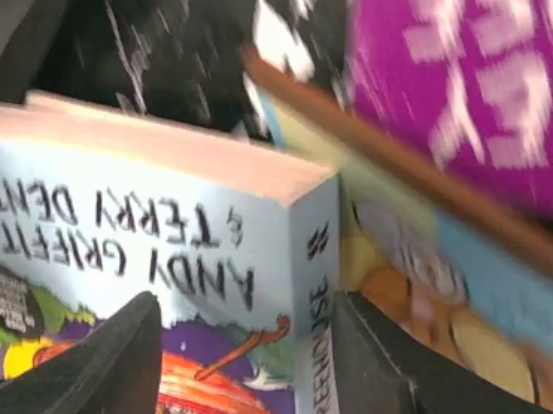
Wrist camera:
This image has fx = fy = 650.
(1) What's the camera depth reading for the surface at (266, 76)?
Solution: roughly 0.163 m
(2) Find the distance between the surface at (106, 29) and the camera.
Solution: roughly 0.193 m
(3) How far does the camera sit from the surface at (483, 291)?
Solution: roughly 0.126 m
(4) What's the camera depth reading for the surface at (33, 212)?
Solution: roughly 0.175 m
